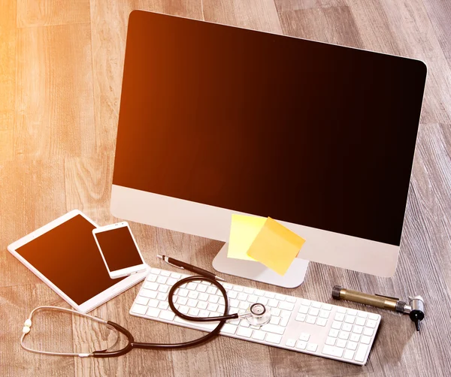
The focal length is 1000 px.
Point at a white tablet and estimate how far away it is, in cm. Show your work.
Pixel: (71, 262)
Endpoints: (30, 233), (116, 295)
Span in the image = sqrt((116 - 30)^2 + (295 - 233)^2) = 106 px
Real span ≈ 20.5 cm
Distance = focal length * real span / span in the image = 1000 * 20.5 / 106 = 193.4 cm
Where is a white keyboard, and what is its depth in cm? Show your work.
Pixel: (281, 327)
Endpoints: (139, 293), (373, 338)
Span in the image = sqrt((373 - 139)^2 + (338 - 293)^2) = 238 px
Real span ≈ 44.0 cm
Distance = focal length * real span / span in the image = 1000 * 44.0 / 238 = 184.9 cm
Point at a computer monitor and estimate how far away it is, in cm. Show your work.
Pixel: (267, 141)
Endpoints: (120, 101), (409, 179)
Span in the image = sqrt((409 - 120)^2 + (179 - 101)^2) = 299 px
Real span ≈ 54.1 cm
Distance = focal length * real span / span in the image = 1000 * 54.1 / 299 = 180.9 cm
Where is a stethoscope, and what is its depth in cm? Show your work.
Pixel: (250, 316)
Endpoints: (20, 343), (266, 309)
Span in the image = sqrt((266 - 20)^2 + (343 - 309)^2) = 248 px
Real span ≈ 45.7 cm
Distance = focal length * real span / span in the image = 1000 * 45.7 / 248 = 184.3 cm
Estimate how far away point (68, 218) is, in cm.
203.8
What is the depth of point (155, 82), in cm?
182.8
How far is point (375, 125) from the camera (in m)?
1.75
